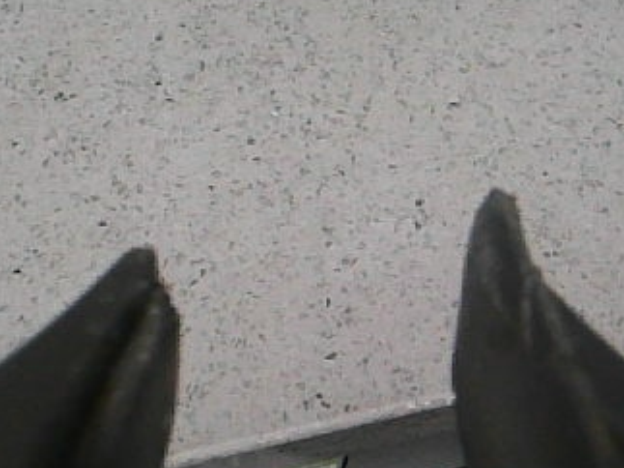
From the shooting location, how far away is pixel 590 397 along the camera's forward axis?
0.09 m

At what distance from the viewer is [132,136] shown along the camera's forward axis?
31.5cm

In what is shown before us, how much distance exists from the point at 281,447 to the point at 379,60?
0.14 meters

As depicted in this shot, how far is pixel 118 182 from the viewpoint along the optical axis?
12.12 inches

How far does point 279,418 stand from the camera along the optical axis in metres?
0.28

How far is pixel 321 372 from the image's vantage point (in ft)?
0.93

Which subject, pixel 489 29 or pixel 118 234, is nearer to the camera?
pixel 118 234

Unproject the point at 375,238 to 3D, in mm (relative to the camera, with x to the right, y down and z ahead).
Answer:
(20, 1, 303)

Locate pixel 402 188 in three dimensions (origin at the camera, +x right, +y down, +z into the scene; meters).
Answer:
(0.030, -0.015, 0.311)

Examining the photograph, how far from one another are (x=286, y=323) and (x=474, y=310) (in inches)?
6.90

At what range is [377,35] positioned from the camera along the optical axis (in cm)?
33.7

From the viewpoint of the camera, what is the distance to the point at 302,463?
0.946 feet

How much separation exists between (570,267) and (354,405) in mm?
82

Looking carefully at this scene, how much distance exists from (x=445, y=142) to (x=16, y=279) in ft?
0.47

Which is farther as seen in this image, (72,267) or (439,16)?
(439,16)

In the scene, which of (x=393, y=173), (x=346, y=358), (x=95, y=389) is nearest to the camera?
(x=95, y=389)

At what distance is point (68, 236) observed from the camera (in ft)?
0.98

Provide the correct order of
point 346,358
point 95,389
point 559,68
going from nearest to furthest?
point 95,389
point 346,358
point 559,68

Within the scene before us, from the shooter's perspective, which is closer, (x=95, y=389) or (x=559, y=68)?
(x=95, y=389)

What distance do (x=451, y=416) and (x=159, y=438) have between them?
7.35 inches

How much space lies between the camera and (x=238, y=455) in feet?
0.90

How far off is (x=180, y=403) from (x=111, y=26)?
0.452 ft

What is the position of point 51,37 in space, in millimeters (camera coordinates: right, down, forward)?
(-92, -69, 331)
